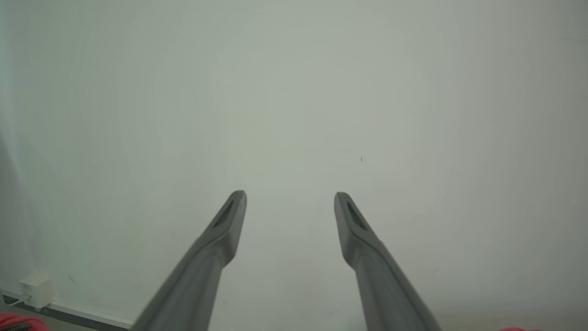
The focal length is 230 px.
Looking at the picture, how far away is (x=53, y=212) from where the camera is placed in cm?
65.3

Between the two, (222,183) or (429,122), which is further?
(222,183)

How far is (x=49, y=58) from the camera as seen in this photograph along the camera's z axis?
1.832ft

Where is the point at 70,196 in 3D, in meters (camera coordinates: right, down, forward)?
(-0.645, 0.043, 0.629)

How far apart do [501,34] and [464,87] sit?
111mm

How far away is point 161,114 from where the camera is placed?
0.535 m

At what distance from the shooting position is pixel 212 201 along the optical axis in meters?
0.556

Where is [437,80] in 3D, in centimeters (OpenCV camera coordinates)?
(27.8, -19.5, 42.4)

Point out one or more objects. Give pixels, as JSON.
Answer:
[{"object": "small white box", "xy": [34, 290]}]

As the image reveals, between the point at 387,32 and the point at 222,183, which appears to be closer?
the point at 387,32

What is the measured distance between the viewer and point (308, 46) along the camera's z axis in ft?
1.483

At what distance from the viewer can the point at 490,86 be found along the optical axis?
0.409m

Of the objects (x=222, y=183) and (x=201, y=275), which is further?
(x=222, y=183)

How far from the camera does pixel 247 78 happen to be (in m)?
0.485

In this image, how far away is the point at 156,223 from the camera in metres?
0.595

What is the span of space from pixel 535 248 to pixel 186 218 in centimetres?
80.0

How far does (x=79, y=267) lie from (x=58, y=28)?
0.679 meters

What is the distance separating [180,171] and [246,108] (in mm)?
229
